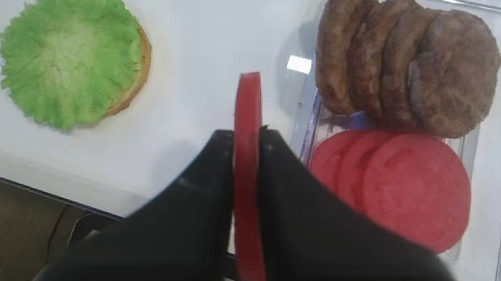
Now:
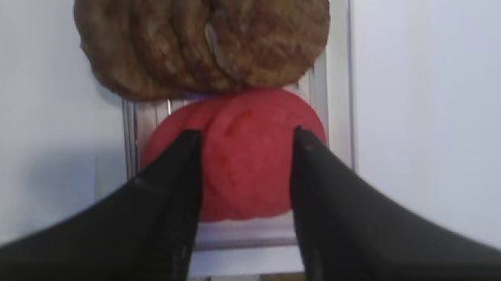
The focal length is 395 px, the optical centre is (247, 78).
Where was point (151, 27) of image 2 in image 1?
[368, 51]
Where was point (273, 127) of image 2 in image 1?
[428, 172]
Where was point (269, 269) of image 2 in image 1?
out of view
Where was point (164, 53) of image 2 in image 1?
[372, 75]
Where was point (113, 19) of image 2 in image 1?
[344, 36]
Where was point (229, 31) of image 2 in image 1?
[433, 72]
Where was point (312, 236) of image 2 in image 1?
on the gripper
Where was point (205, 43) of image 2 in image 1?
[405, 76]
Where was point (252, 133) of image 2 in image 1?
[410, 170]
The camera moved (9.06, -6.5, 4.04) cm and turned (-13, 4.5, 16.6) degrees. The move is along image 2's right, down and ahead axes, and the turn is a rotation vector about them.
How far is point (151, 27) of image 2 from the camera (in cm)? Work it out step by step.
Match in image 1: (368, 51)
Lens distortion: small
Without the rotation = (368, 51) rotated by (13, -4.5, -16.6) degrees = (314, -70)
Disparity in x = 314 - 151 = 163 px
Pixels from centre = 314 - 247 = 67 px
Depth = (focal length * move right - pixels from centre * move ahead) / disparity = (395 * 9.06 - 67 * 4.04) / 163 = (3578.7 - 270.68) / 163 = 3308.02 / 163 = 20.3 cm
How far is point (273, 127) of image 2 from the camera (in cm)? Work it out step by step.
Match in image 1: (428, 172)
Lens distortion: small
Without the rotation = (428, 172) rotated by (13, -4.5, -16.6) degrees = (396, 32)
Disparity in x = 396 - 273 = 123 px
Pixels from centre = 396 - 247 = 149 px
Depth = (focal length * move right - pixels from centre * move ahead) / disparity = (395 * 9.06 - 149 * 4.04) / 123 = (3578.7 - 601.96) / 123 = 2976.74 / 123 = 24.2 cm
